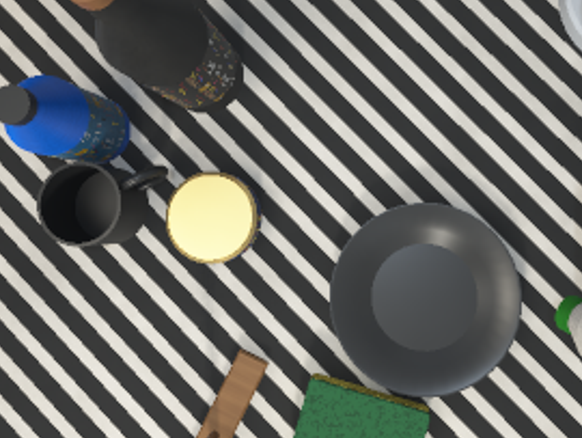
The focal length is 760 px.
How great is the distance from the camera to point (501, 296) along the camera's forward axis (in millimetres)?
693

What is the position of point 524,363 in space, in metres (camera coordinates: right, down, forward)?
(0.219, 0.134, 0.704)

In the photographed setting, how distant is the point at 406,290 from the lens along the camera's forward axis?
713mm

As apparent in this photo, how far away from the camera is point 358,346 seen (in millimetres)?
707

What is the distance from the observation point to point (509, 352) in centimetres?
70.5

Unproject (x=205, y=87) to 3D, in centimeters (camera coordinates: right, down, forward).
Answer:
(-7.1, -11.2, 64.1)

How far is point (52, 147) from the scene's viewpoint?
2.065 ft

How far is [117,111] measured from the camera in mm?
724

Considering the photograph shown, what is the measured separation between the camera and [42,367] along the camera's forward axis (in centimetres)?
76.0

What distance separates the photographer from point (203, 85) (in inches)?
24.89

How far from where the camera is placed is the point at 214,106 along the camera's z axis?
0.716 metres
